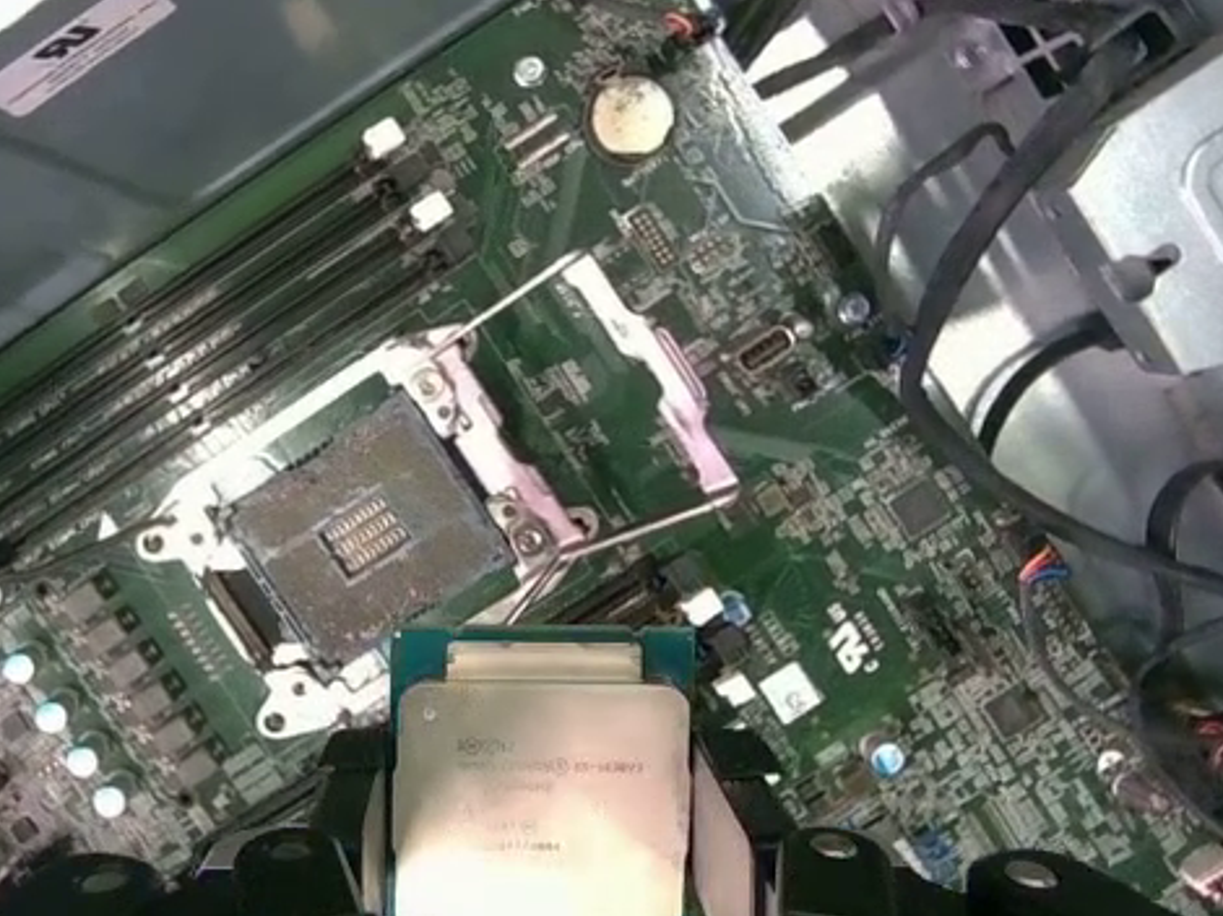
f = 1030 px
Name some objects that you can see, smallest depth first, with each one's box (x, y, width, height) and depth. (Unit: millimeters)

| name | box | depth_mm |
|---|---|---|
| black cable | [872, 122, 143, 167] | 248 |
| metal CPU socket | [229, 396, 284, 268] | 264 |
| black cable | [976, 312, 146, 143] | 266 |

